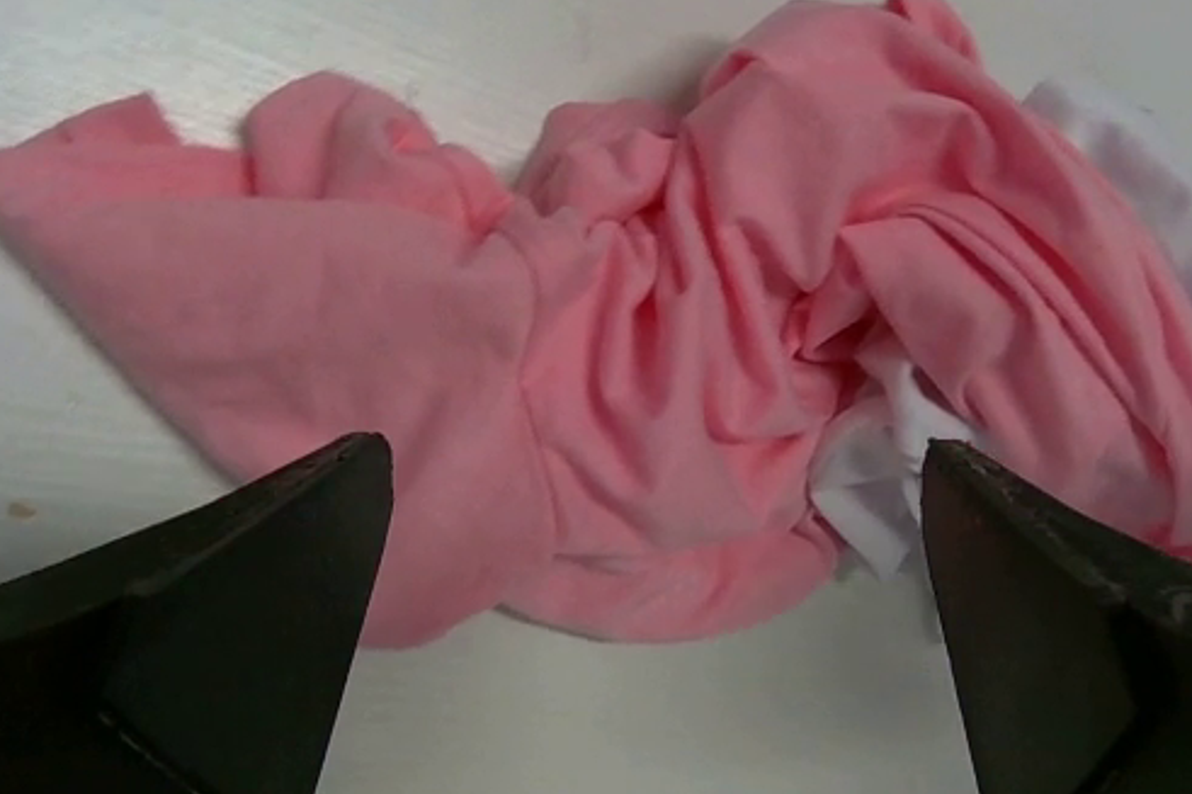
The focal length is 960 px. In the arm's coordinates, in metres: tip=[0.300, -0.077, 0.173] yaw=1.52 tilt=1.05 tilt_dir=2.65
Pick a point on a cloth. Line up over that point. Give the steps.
Cloth: at (603, 353)
Where the gripper would land: (392, 423)
Offset right in the picture ≈ 0.054 m
Offset up in the picture ≈ 0.019 m
Picture right, in the arm's axes = (cos(yaw), sin(yaw)) = (cos(1.52), sin(1.52)) = (0.051, 0.999)
Picture up, in the arm's axes = (-sin(yaw), cos(yaw)) = (-0.999, 0.051)
Move = offset right × picture right + offset up × picture up = 0.054 × (0.051, 0.999) + 0.019 × (-0.999, 0.051) = (-0.016, 0.055) m
Goal = tip + move = (0.300, -0.077) + (-0.016, 0.055) = (0.284, -0.022) m
Length of the move = √((-0.016)² + 0.055²) = 0.057 m
Already lined up (within 0.02 m)? 0.057 ≥ 0.02, so no
